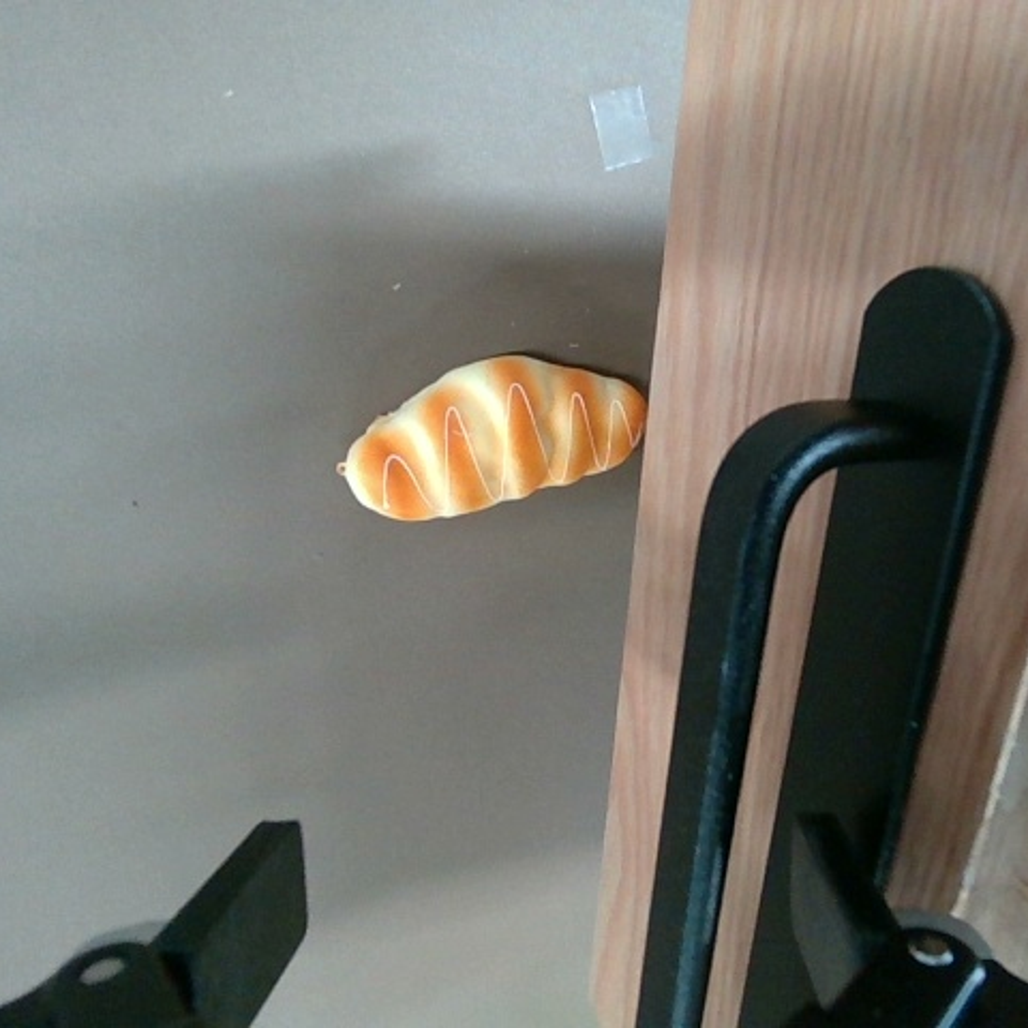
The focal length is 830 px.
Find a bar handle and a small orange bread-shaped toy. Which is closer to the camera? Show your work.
Bar handle: at (716, 707), depth ≈ 13.0 cm
Small orange bread-shaped toy: at (491, 437), depth ≈ 34.1 cm
Comparison: 13.0 < 34.1
Closer: bar handle
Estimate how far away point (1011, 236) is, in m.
0.12
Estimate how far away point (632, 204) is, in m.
0.37
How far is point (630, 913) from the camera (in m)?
0.23
